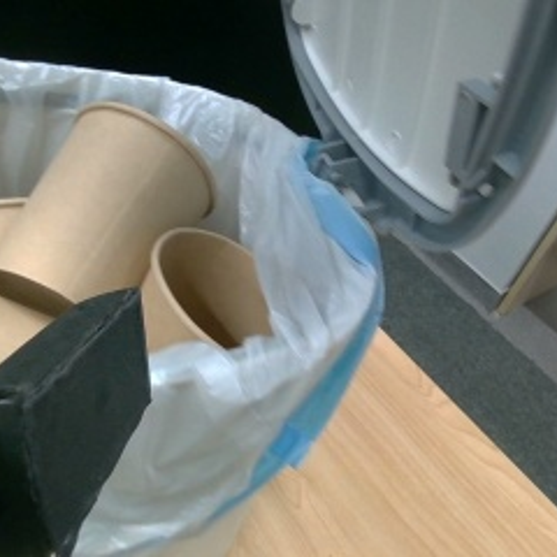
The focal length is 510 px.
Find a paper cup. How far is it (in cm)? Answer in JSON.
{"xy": [124, 189], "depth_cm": 19.8}
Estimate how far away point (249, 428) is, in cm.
13.9
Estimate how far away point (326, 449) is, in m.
0.41
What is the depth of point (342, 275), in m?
0.17
